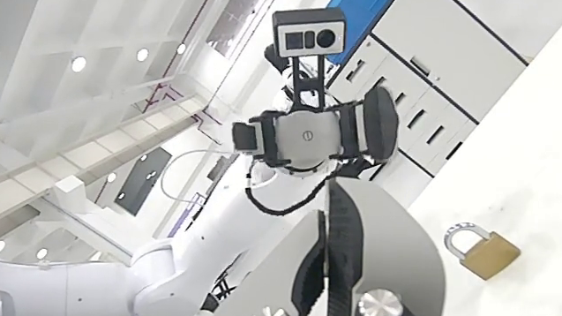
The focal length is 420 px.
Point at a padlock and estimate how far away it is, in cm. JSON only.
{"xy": [483, 250], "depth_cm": 38.4}
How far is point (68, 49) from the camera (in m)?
4.655
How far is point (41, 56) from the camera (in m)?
4.419
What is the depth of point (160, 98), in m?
6.425
